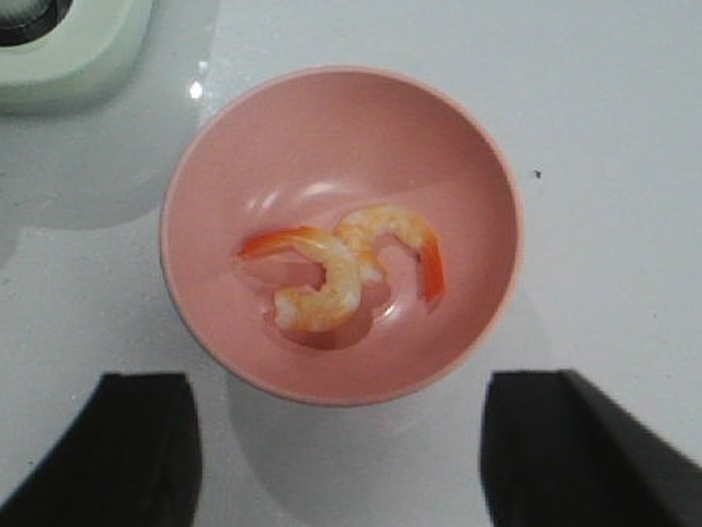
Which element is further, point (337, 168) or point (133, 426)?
point (337, 168)

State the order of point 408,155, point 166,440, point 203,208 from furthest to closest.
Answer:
point 408,155 > point 203,208 > point 166,440

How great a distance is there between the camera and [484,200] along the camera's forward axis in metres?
0.315

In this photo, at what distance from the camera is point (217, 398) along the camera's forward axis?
1.081ft

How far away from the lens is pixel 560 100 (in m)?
0.373

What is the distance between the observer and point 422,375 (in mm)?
280

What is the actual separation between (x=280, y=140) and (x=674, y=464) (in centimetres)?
26.5

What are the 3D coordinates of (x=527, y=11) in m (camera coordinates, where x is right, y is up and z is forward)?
(0.088, 0.126, 0.389)

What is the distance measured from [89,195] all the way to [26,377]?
8.6 cm

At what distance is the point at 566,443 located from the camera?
93 mm

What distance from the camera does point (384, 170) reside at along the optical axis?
1.126 ft

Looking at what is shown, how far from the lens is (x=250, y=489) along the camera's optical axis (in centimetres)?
31.7

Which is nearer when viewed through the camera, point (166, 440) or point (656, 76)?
point (166, 440)

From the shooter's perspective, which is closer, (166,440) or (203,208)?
(166,440)

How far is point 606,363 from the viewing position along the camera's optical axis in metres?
0.333

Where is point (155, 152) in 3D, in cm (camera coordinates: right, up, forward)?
(-9.3, 5.3, 36.6)

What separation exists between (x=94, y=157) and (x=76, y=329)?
0.084m

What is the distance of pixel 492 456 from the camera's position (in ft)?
0.351

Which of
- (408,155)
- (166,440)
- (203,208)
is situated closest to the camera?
(166,440)

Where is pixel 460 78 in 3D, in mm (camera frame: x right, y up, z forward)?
(53, 90, 377)

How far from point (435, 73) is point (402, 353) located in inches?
5.71

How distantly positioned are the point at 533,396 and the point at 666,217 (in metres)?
0.281

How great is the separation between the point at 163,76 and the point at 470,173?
0.163 m
